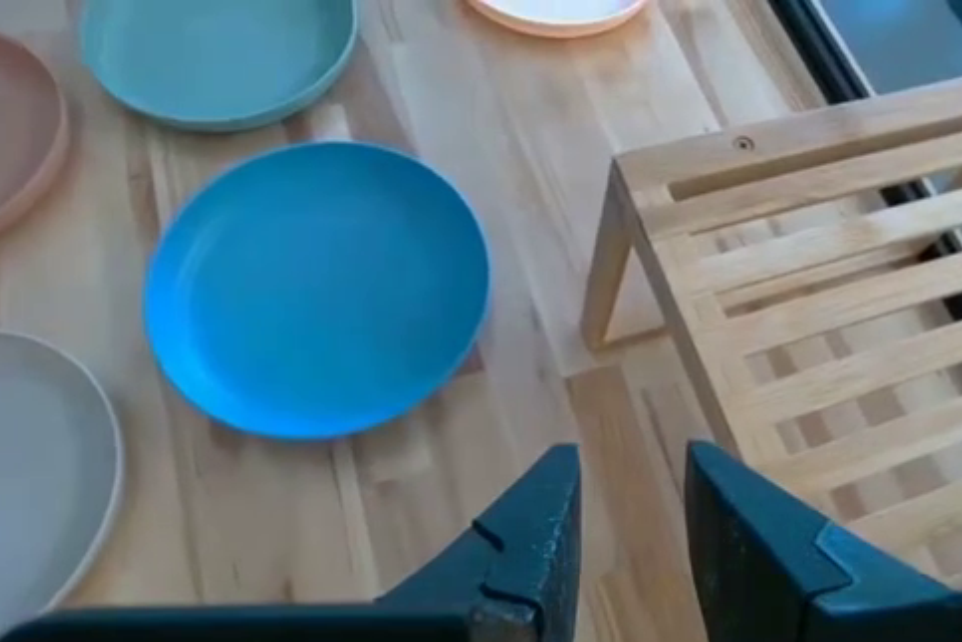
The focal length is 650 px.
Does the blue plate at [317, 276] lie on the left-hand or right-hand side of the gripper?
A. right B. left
B. left
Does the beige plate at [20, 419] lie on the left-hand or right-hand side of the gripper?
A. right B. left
B. left
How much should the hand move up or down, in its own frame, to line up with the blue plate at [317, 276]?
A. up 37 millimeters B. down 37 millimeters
B. down 37 millimeters
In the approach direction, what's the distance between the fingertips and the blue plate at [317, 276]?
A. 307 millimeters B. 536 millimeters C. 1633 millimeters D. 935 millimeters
A. 307 millimeters
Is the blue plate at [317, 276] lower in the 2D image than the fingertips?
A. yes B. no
B. no
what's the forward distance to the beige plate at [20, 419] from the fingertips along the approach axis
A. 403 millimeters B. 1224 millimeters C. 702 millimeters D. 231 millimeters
D. 231 millimeters
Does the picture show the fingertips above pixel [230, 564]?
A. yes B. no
A. yes
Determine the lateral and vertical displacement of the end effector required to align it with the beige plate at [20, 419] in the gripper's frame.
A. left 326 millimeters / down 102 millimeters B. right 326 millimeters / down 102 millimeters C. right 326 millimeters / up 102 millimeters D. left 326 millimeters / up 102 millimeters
A. left 326 millimeters / down 102 millimeters
